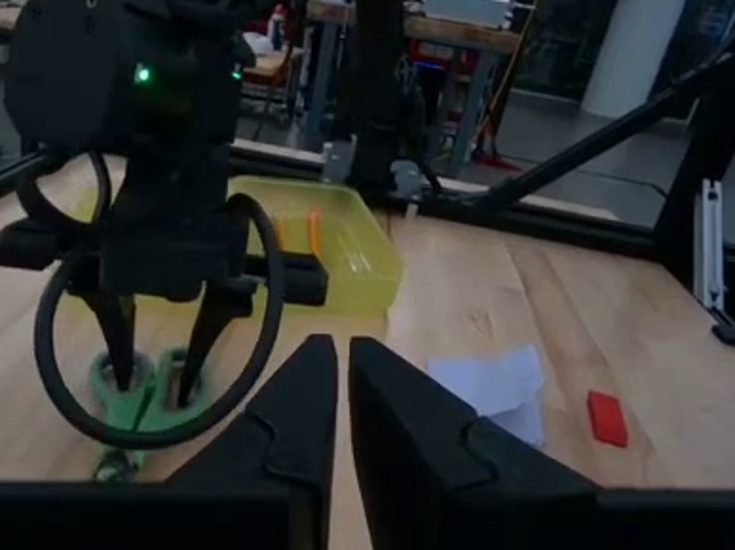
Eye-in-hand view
<question>Tell me if the spot at (677, 310) is farther away than the spot at (597, 247).</question>
<answer>No</answer>
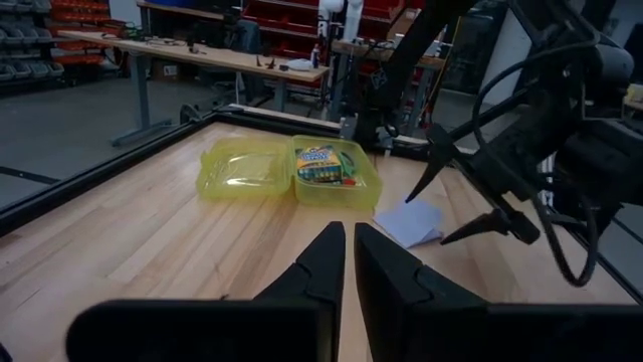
<question>Tell me if the spot at (383, 249) is farther away than the spot at (75, 97).</question>
<answer>No</answer>
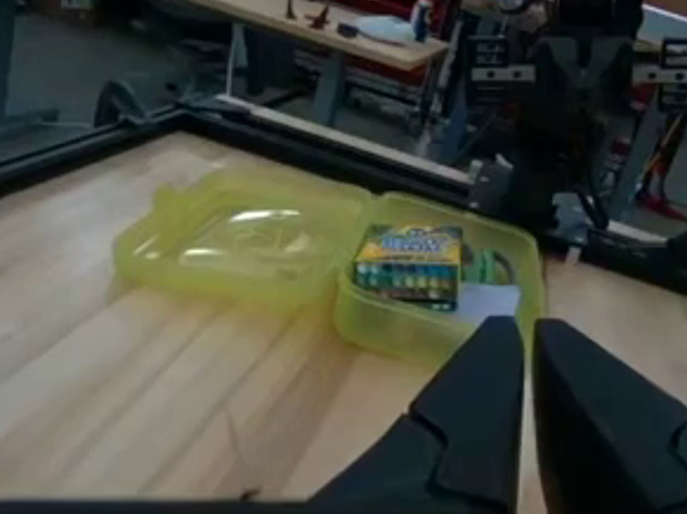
<question>Tell me if the spot at (178, 402) is farther away than the spot at (657, 470).</question>
<answer>Yes</answer>
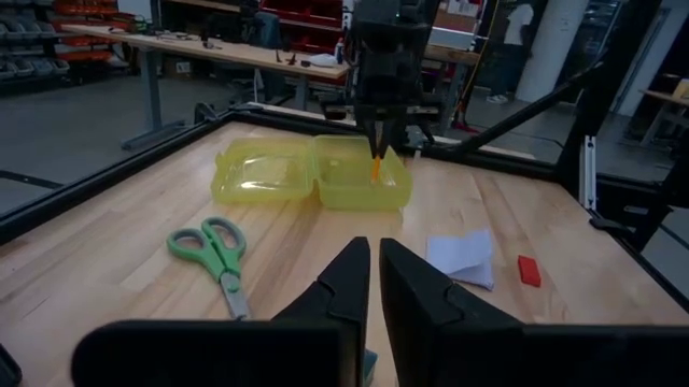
<question>Tell me if the spot at (363, 255) is farther away than the spot at (651, 119).</question>
<answer>No</answer>
